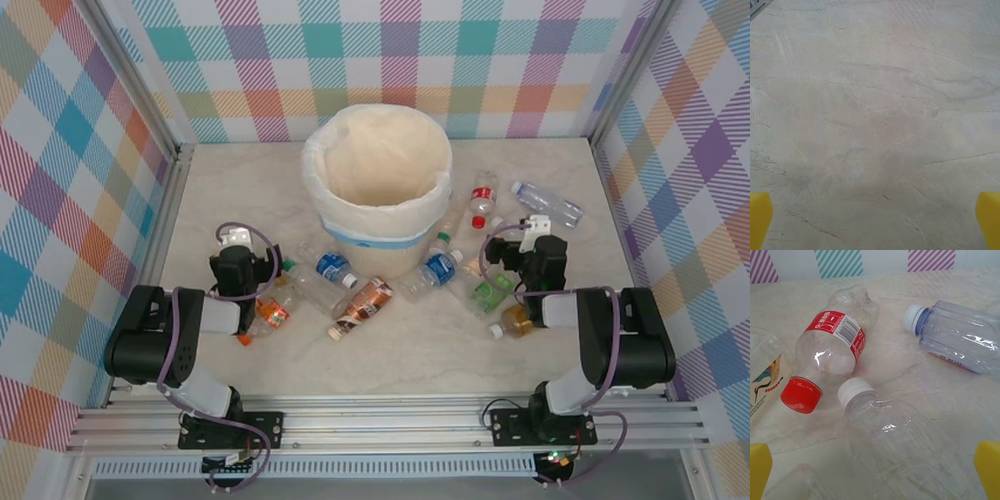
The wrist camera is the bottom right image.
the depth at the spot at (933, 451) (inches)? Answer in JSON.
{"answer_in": 6.5}
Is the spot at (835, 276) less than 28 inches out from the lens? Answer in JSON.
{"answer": true}
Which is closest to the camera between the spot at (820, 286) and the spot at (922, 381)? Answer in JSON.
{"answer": "spot at (922, 381)"}
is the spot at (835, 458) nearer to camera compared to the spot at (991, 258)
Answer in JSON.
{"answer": true}
